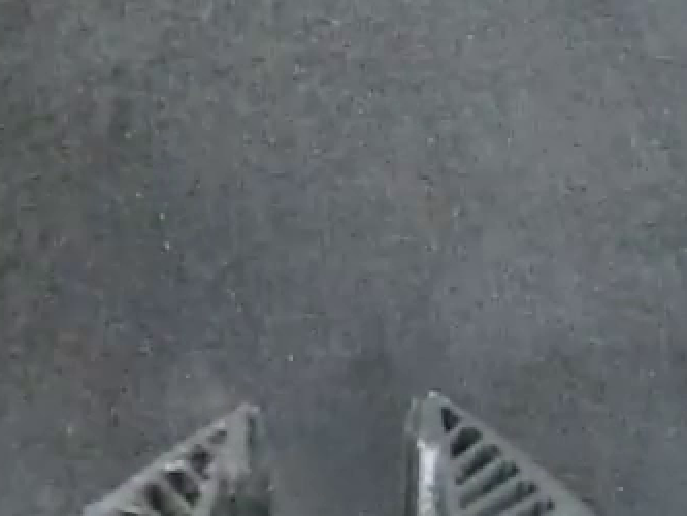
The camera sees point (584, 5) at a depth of 19.8 centimetres.
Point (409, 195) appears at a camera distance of 18.2 centimetres.
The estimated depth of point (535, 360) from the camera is 17.2 centimetres.
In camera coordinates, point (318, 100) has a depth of 18.8 centimetres.
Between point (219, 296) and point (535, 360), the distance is 6.0 centimetres.
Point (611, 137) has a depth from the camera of 18.9 centimetres.
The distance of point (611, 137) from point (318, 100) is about 5.9 centimetres.
